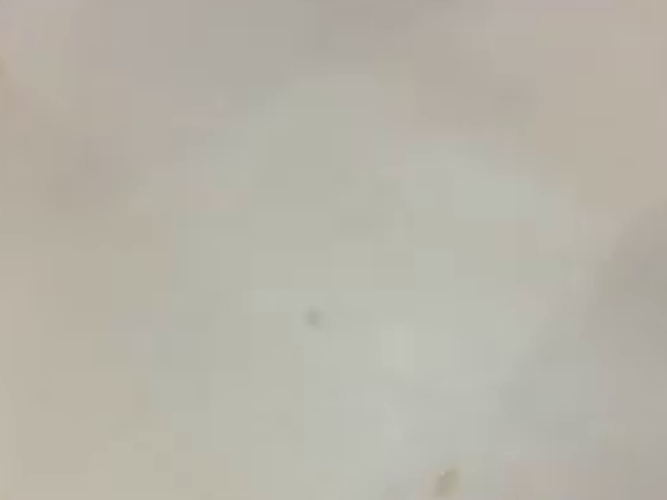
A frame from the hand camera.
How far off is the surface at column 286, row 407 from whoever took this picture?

Its depth is about 13.1 in.

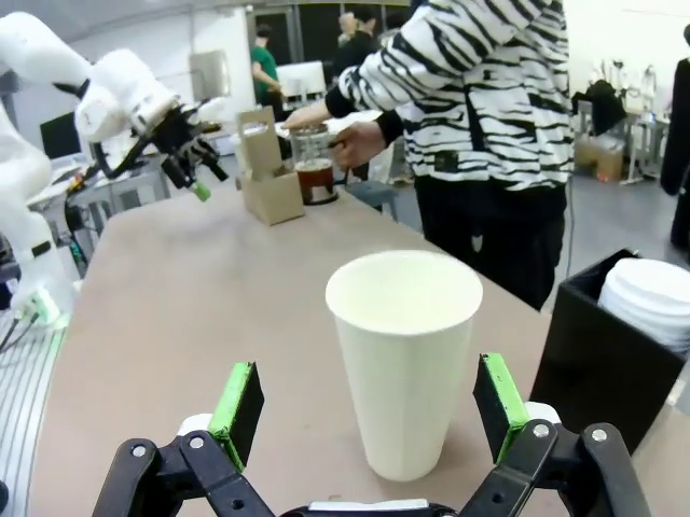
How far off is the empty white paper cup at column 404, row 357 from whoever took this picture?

Its depth is about 7.6 in.

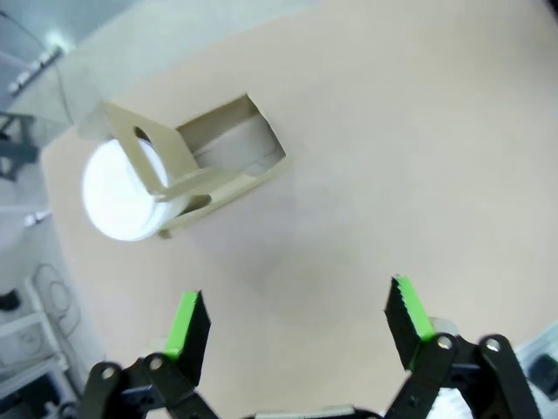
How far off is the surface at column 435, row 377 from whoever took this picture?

Its depth is about 2.9 in.

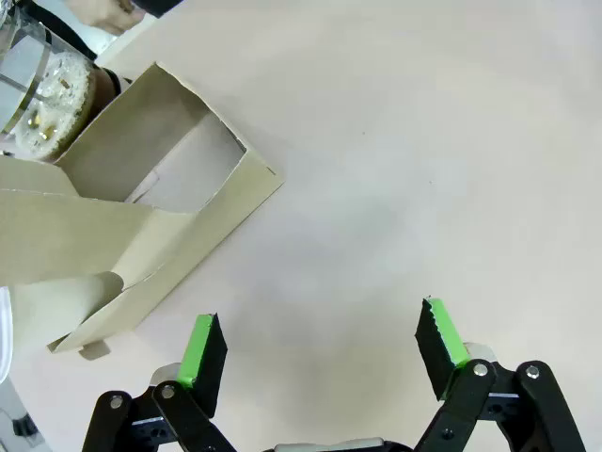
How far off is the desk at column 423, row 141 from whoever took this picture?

Its depth is about 9.1 in.

